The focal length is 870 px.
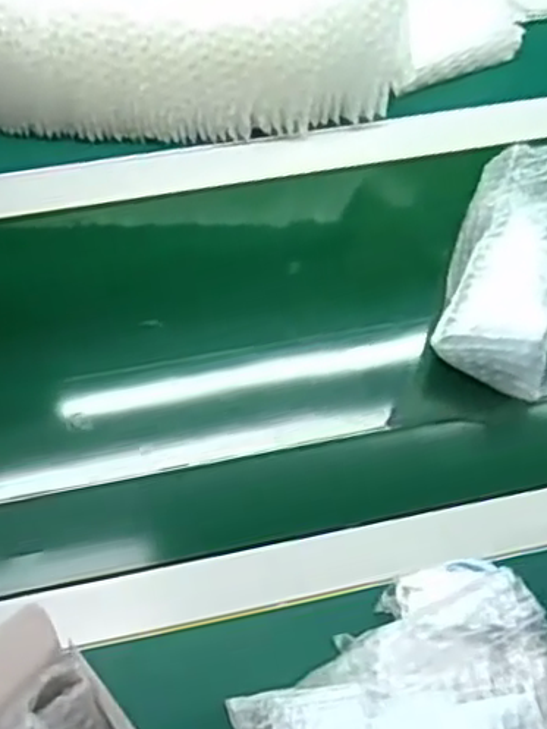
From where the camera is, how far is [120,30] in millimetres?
648

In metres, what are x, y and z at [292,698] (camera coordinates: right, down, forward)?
(0.010, 0.181, 0.458)

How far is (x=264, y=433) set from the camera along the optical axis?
2.075 ft

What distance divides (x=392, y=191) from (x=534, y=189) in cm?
46.1

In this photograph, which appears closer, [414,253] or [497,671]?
[497,671]

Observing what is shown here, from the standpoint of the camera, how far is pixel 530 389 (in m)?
0.635

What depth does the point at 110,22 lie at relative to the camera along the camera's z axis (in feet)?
2.105

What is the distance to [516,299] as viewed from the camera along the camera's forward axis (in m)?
0.627

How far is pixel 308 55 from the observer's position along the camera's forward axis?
2.239ft

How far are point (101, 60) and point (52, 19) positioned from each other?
0.154ft

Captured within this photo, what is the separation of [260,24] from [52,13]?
5.93 inches

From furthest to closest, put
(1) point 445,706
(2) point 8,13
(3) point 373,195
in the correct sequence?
(3) point 373,195
(2) point 8,13
(1) point 445,706

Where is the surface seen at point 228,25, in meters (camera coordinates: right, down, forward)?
(-0.035, -0.247, 0.663)

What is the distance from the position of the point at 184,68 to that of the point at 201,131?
2.34 inches

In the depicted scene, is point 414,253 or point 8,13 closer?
point 8,13

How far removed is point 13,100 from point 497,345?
41.4cm

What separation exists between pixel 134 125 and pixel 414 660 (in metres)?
0.468

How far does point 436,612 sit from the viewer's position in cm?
51.4

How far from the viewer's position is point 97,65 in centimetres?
66.9

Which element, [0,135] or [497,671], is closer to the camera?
[497,671]

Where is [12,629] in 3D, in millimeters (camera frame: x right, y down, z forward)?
(-103, 104, 327)

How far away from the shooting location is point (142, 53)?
26.21 inches

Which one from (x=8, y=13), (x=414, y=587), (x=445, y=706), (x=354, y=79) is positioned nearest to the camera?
(x=445, y=706)
